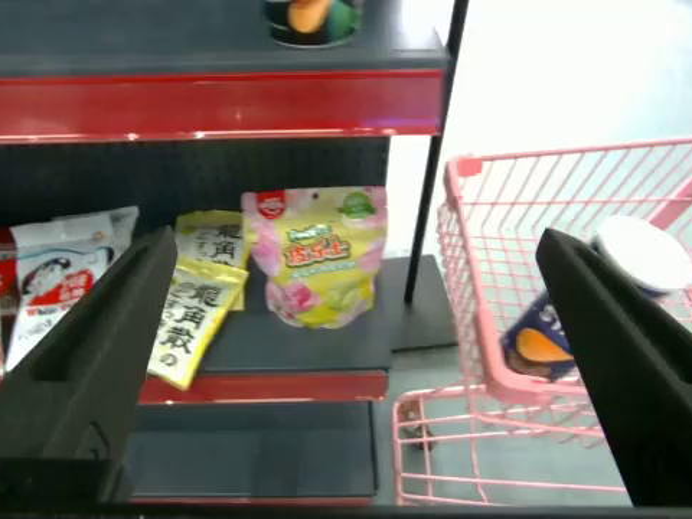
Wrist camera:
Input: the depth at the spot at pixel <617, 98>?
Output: 218.0 centimetres
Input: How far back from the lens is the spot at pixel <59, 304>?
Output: 61.8 centimetres
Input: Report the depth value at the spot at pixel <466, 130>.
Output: 198.1 centimetres
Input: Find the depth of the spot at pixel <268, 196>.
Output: 54.8 centimetres
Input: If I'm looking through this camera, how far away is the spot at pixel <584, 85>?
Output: 224.4 centimetres
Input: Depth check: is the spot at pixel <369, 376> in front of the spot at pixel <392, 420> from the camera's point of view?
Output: yes
